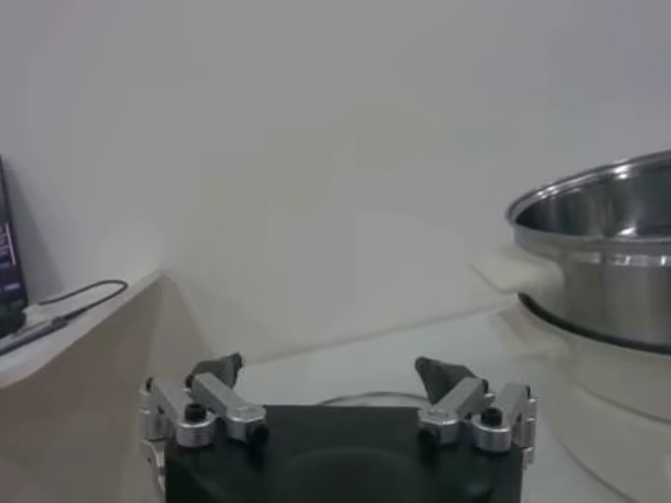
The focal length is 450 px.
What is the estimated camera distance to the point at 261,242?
0.728 meters

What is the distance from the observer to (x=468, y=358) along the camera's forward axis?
2.001 ft

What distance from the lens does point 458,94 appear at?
66.5 cm

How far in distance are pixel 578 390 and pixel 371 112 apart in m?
0.468

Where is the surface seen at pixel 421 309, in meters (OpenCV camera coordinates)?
(0.138, 0.094, 0.735)

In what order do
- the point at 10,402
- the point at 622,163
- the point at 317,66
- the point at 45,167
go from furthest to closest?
the point at 10,402 → the point at 45,167 → the point at 317,66 → the point at 622,163

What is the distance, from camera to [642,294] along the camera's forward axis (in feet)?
0.926

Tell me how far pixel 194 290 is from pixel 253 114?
306 millimetres

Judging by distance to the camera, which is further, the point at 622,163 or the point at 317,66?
the point at 317,66

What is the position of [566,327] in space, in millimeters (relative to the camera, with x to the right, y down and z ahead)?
(172, 57, 343)

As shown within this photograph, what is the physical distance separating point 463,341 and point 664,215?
0.945ft

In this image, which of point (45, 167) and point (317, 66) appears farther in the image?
point (45, 167)

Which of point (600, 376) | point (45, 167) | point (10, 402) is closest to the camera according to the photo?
point (600, 376)

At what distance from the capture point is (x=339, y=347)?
0.733 m

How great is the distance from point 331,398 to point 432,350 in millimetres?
161

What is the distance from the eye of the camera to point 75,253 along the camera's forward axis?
748 millimetres

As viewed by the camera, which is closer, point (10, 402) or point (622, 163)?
point (622, 163)

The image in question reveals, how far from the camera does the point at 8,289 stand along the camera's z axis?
2.278ft

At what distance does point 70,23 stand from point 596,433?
0.850 metres

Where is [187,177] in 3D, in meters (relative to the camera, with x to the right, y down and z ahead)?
(-0.238, -0.119, 0.711)

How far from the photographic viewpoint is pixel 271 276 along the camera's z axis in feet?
2.425

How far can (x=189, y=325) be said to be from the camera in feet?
2.515

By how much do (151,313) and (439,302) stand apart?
0.489 m
